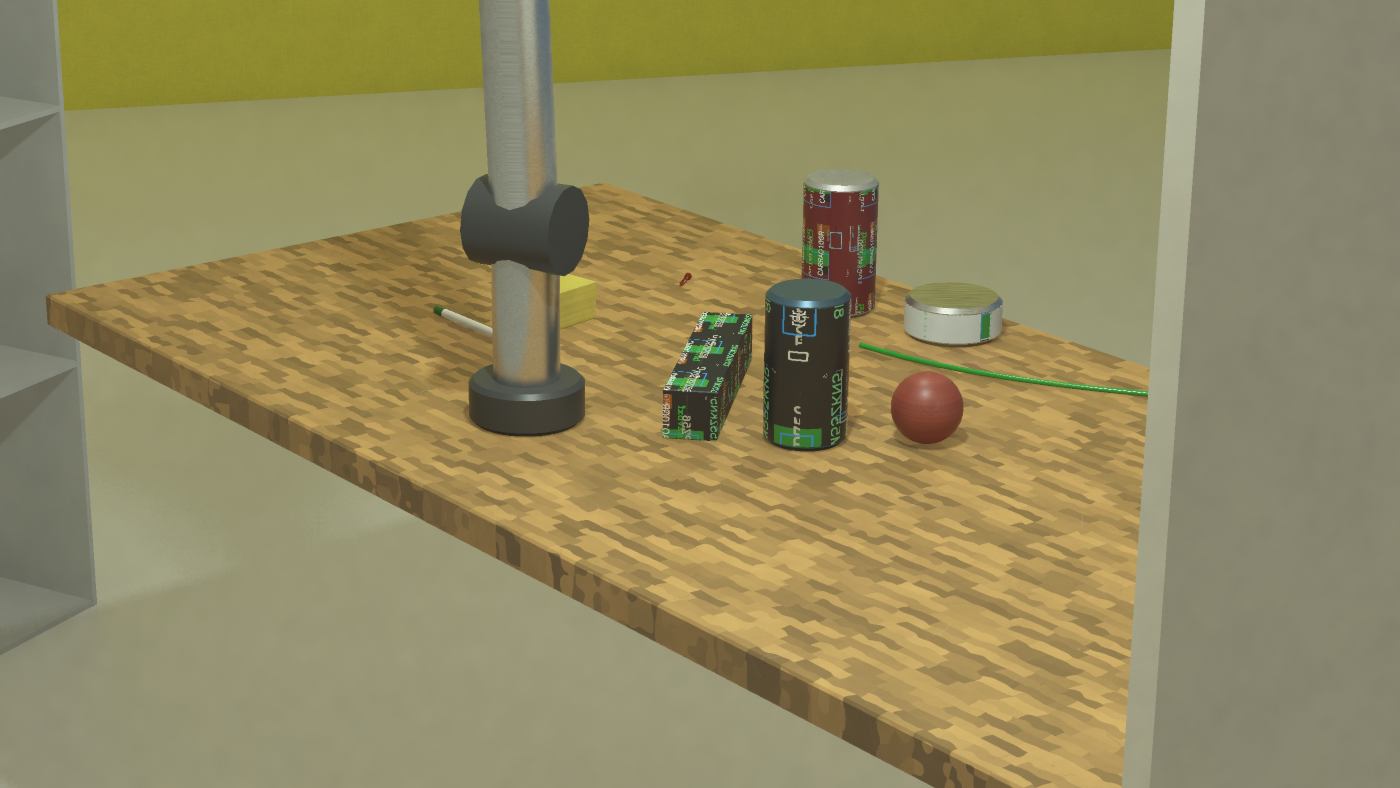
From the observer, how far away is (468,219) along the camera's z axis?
2.170 metres

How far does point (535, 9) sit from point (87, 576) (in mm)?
1519

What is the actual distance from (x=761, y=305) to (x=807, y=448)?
1.235ft

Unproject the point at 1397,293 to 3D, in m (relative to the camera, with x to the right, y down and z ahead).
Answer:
(0.392, -0.056, 1.580)

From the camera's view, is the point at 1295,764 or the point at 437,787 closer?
the point at 1295,764

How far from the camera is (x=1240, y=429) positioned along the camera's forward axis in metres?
1.520

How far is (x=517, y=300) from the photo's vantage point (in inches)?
85.91

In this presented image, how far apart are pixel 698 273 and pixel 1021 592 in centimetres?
77.0

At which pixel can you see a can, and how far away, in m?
(806,364), 2.150 m

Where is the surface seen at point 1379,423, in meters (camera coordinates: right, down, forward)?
(0.387, 0.017, 1.603)

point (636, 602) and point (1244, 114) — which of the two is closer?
point (1244, 114)

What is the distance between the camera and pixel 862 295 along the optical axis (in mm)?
2488

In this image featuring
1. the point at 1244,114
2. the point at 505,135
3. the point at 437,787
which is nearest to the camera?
the point at 1244,114

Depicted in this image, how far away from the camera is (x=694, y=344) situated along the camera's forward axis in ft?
7.521

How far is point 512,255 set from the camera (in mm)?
2164

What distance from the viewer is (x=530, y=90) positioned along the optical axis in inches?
83.47

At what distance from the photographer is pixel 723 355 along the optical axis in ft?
7.437

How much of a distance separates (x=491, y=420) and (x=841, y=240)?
1.374ft
